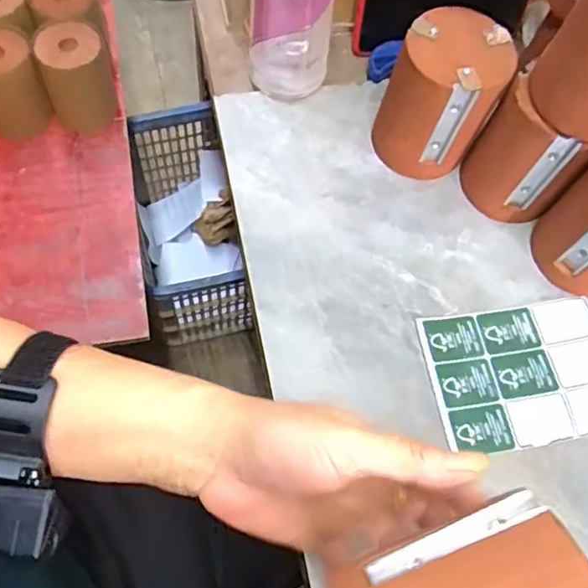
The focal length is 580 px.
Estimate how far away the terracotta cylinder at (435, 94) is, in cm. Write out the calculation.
Opposite edges: (480, 14), (399, 175)
True span ≈ 13.9 cm
Apparent span = √((480 − 399)² + (175 − 14)²) = 180 px
Depth = focal length × true span ÷ apparent span = 580 × 13.9 ÷ 180 = 44.8 cm
